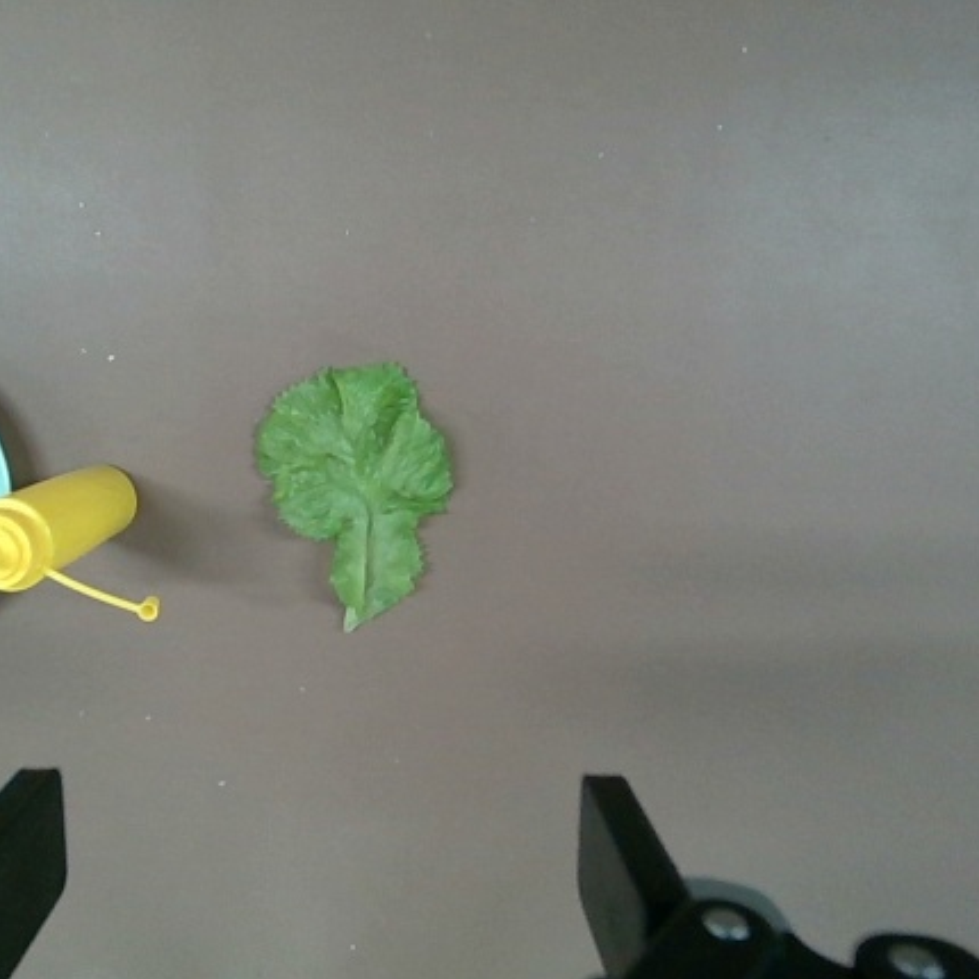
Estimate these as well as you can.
If you scanned the image starting at its left edge, which would you reach last, the crinkly green lettuce leaf or the yellow squeeze bottle at (x=53, y=527)?
Answer:
the crinkly green lettuce leaf
Suppose the yellow squeeze bottle at (x=53, y=527) slid a tiny bit right within the picture. Would its on-screen distance from the crinkly green lettuce leaf grow?
Answer:
no
